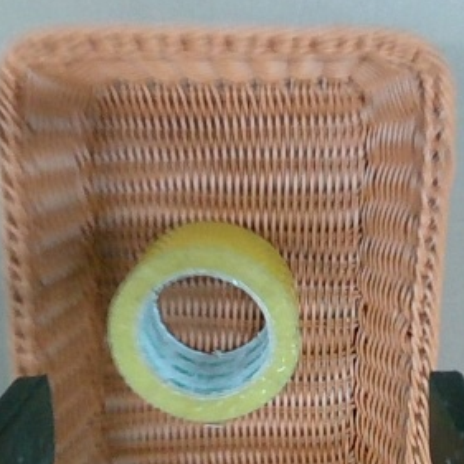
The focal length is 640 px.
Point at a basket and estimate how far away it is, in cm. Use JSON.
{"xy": [309, 139], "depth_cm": 38.9}
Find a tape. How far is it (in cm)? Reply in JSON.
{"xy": [200, 387], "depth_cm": 38.9}
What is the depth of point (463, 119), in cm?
38.7
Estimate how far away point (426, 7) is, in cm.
37.5
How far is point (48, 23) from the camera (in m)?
0.380
